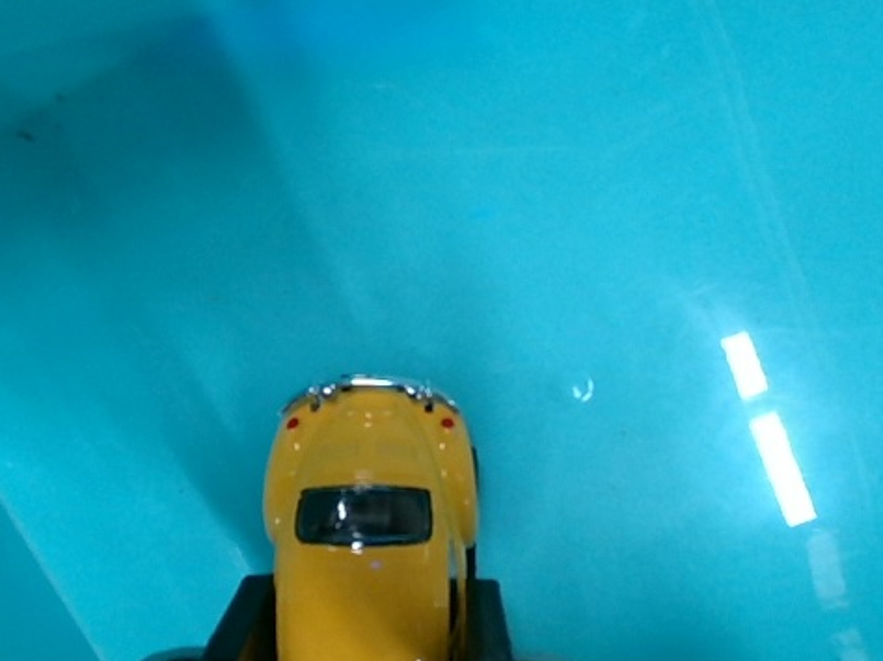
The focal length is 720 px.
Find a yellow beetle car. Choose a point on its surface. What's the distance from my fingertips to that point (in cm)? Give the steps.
Where the fingertips would meet: pixel (374, 621), depth ≈ 16.4 cm
Yellow beetle car: pixel (369, 485), depth ≈ 14.8 cm
Ahead = object depth - fingertip depth = 14.8 - 16.4 = -1.6 cm
Right of the fingertips ≈ 0.0 cm
Down from the fingertips ≈ -3.4 cm
Straight-line distance = sqrt(ahead^2 + right^2 + down^2) = sqrt((-1.6)^2 + 0.0^2 + (-3.4)^2) = 3.8 cm
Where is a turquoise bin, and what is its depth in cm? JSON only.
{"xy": [643, 179], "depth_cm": 15.6}
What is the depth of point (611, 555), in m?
0.179
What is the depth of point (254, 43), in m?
0.158
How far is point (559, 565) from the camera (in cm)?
18.1
